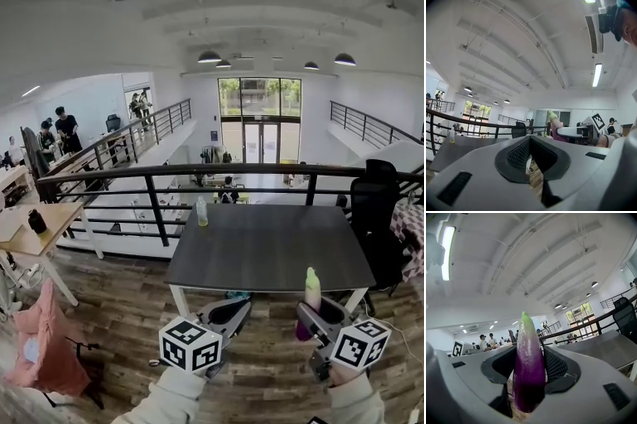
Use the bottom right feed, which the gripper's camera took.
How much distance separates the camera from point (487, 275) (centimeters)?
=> It's roughly 166.6 centimeters from the lens.
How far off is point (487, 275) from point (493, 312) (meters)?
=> Estimated: 1.484 meters.
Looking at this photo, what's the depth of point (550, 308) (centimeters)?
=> Approximately 750.3 centimeters.
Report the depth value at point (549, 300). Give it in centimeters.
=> Close to 624.2 centimeters.
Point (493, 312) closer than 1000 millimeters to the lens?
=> nope
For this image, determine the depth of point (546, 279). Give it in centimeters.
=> The depth is 337.7 centimeters.
